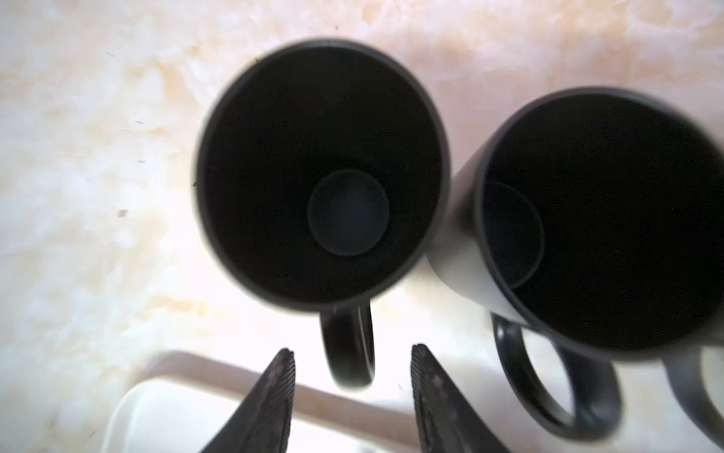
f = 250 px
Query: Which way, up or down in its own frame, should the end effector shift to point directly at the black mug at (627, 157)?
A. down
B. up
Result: B. up
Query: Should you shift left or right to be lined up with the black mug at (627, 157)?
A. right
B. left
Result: A. right
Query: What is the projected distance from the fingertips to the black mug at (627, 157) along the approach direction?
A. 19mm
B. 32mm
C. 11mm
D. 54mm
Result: B. 32mm
